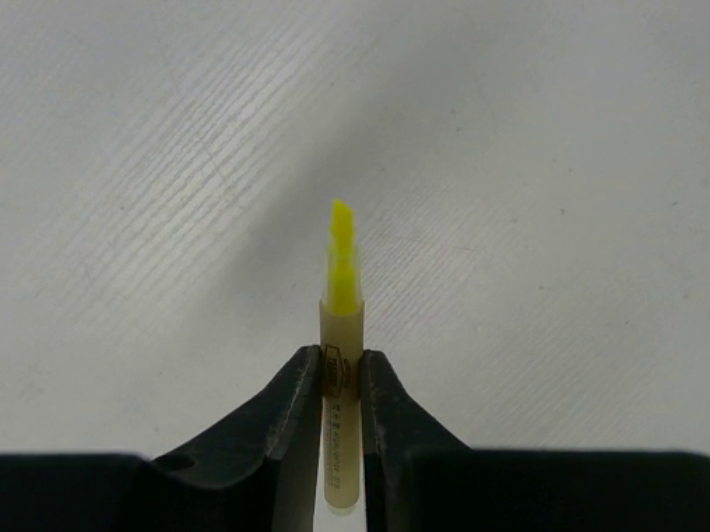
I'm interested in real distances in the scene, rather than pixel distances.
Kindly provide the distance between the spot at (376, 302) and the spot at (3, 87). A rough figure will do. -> 184mm
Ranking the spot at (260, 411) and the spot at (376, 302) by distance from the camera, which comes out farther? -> the spot at (376, 302)
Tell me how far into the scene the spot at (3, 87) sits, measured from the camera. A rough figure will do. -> 229mm
